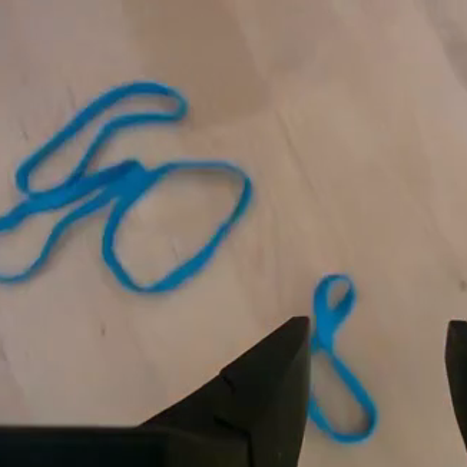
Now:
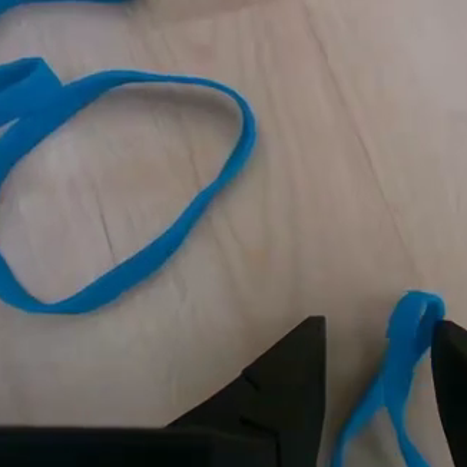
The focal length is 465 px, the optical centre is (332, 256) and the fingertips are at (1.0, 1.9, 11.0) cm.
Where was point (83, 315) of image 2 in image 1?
[163, 294]
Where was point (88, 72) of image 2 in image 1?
[159, 162]
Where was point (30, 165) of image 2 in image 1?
[131, 214]
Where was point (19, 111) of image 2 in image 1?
[125, 186]
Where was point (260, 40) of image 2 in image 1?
[251, 136]
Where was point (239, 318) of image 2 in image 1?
[248, 297]
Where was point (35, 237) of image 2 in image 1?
[136, 252]
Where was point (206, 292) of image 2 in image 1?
[229, 282]
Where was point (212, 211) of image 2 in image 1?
[230, 235]
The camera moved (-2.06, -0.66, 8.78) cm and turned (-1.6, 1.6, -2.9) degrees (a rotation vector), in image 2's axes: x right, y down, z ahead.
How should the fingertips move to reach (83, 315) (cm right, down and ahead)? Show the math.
In image 1: (163, 294)
Lens distortion: small
Corrected for the turn = (163, 294) rotated by (1.6, -1.6, 2.9) degrees = (147, 272)
Shift in x = 147 − 83 = 64 px
Pixels from centre = 147 − 332 = -185 px
Depth = (focal length × move right − pixels from centre × move ahead) / shift = (465 × (-2.06) − (-185) × 8.78) / 64 = (-957.9 − (-1624.3)) / 64 = 666.4 / 64 = 10.4 cm
Right of the camera = (x − centre x) × depth / focal length = (83 − 332) × 10.4 / 465 = -5.6 cm
Down from the camera = (y − centre y) × depth / focal length = (315 − 256) × 10.4 / 465 = 1.3 cm
Offset = (right, down, depth) − fingertips = (-5.6, 1.3, 10.4) − (1.0, 1.9, 11.0) = (-6.6, -0.6, -0.6) cm
Between the fingers? no
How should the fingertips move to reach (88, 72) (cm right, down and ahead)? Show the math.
In image 1: (159, 162)
Lens distortion: small
Corrected for the turn = (159, 162) rotated by (1.6, -1.6, 2.9) degrees = (148, 138)
Shift in y = 138 − 72 = 66 px
Pixels from centre = 138 − 256 = -118 px
Depth = (focal length × move down − pixels from centre × move ahead) / shift = (465 × (-0.66) − (-118) × 8.78) / 66 = (-306.9 − (-1036.04)) / 66 = 729.14 / 66 = 11.0 cm
Right of the camera = (x − centre x) × depth / focal length = (88 − 332) × 11.0 / 465 = -5.8 cm
Down from the camera = (y − centre y) × depth / focal length = (72 − 256) × 11.0 / 465 = -4.4 cm
Offset = (right, down, depth) − fingertips = (-5.8, -4.4, 11.0) − (1.0, 1.9, 11.0) = (-6.8, -6.3, 0.0) cm
Between the fingers? no
